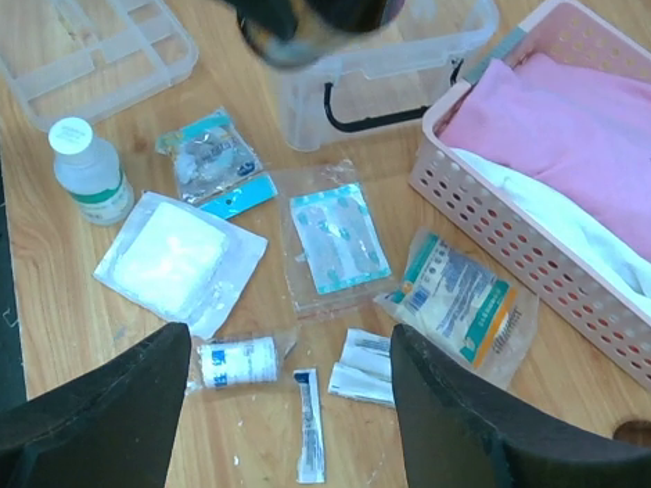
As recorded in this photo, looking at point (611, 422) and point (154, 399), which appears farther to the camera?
point (611, 422)

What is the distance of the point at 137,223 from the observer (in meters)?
0.43

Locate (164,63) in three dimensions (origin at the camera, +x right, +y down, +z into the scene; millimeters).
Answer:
(-149, -166, 497)

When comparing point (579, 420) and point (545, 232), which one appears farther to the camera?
point (579, 420)

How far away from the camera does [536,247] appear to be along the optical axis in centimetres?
41.0

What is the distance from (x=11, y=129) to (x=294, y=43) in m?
0.37

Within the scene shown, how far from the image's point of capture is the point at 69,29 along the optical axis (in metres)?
0.50

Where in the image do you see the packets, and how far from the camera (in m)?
[335,237], 0.457 m

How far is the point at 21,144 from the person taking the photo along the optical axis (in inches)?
17.97

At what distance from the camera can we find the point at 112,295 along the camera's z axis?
417mm

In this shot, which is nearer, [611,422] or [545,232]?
[545,232]

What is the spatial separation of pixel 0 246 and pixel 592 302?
47.4 cm

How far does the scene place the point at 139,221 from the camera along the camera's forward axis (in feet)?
1.42

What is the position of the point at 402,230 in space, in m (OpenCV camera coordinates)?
(0.066, -0.011, 0.470)

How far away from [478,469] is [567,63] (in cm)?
52.7

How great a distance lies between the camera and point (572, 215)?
39.6 cm

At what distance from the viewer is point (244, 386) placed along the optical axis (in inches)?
15.92

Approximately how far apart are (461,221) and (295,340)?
0.17m
